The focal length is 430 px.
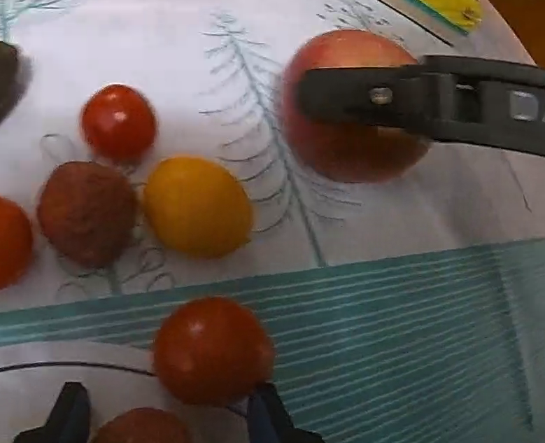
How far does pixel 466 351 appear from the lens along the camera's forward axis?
0.633ft

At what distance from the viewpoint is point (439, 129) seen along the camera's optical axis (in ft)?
0.32

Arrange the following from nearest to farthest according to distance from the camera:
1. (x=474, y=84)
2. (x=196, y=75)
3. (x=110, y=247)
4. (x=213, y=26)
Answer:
(x=474, y=84), (x=110, y=247), (x=196, y=75), (x=213, y=26)

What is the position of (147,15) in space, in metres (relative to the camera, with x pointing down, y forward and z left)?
(-0.106, 0.194, 0.056)

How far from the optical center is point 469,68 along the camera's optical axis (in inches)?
3.51

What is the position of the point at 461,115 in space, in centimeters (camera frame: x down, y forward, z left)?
(-2.6, 9.4, -4.6)

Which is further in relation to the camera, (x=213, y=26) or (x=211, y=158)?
(x=213, y=26)

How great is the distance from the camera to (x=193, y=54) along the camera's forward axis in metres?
0.19

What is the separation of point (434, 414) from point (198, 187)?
14.0 centimetres

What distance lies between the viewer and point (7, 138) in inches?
5.31

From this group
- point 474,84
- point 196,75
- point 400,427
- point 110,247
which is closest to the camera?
point 474,84

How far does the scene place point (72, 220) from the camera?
0.356 ft

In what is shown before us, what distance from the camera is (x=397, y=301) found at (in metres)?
0.18

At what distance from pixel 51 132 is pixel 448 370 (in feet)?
0.65

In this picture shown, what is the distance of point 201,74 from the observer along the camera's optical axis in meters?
0.19

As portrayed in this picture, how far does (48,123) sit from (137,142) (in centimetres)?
4.0

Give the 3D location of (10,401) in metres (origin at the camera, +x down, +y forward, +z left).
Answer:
(0.052, 0.101, 0.075)

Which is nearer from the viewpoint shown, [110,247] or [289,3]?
[110,247]

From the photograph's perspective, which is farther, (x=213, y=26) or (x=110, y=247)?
(x=213, y=26)

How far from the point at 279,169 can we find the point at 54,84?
0.10 metres

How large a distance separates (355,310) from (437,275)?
60 mm

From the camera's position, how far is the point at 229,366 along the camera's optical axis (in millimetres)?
112

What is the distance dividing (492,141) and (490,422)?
0.532 ft
